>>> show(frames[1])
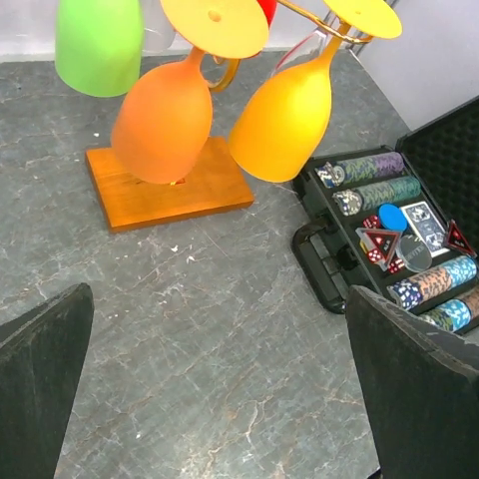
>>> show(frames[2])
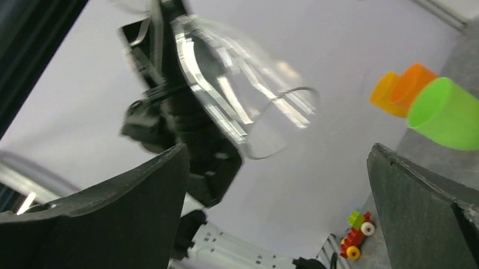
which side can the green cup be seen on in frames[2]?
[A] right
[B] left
A

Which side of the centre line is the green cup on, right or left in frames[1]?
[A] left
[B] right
A

